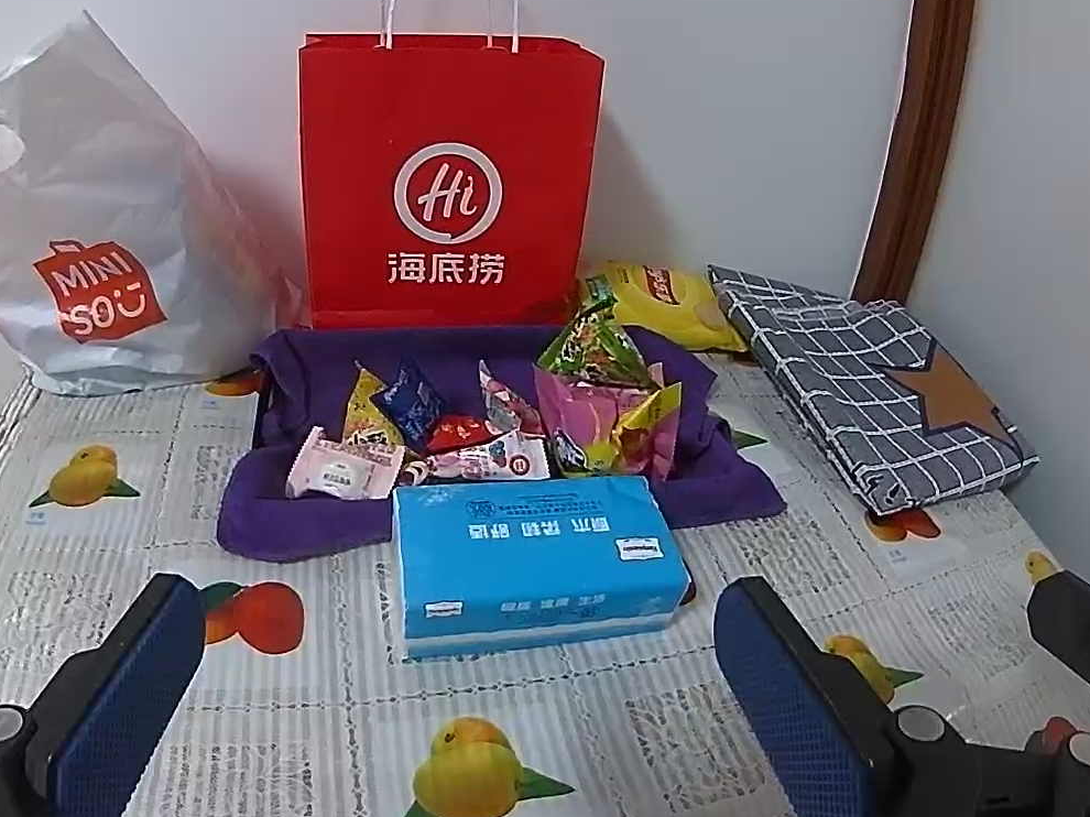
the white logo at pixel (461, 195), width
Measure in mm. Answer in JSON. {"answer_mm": 85}
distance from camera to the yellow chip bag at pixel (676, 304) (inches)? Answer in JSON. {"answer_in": 25.2}
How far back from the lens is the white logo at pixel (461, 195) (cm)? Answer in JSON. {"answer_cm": 51.6}
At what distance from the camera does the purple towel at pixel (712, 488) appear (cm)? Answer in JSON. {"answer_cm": 43.6}
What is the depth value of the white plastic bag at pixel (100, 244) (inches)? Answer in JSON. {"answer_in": 17.2}
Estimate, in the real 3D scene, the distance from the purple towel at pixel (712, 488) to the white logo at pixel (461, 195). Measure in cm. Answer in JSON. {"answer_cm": 29.0}
